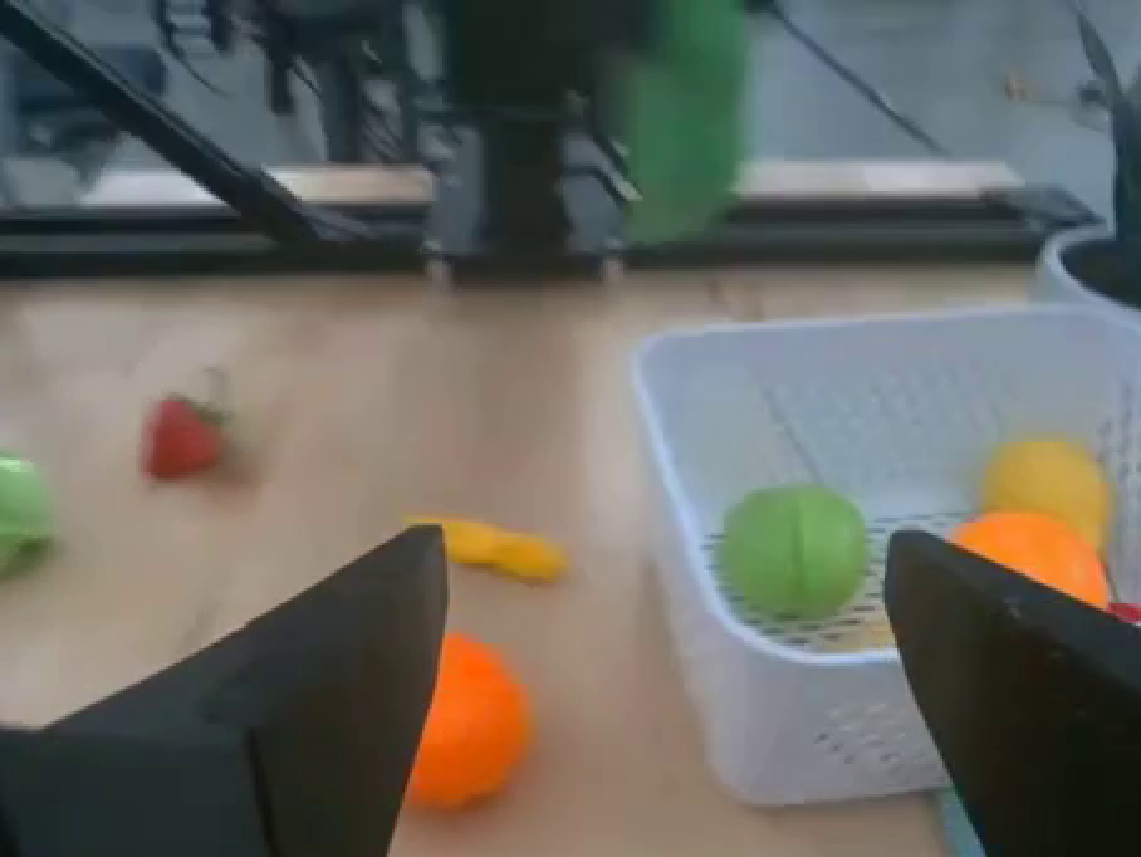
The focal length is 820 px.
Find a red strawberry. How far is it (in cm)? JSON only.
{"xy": [184, 443], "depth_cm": 35.7}
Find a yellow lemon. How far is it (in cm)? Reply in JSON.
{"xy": [1044, 473], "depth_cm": 31.1}
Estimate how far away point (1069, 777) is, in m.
0.074
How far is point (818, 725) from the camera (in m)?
0.213
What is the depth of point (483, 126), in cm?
48.3
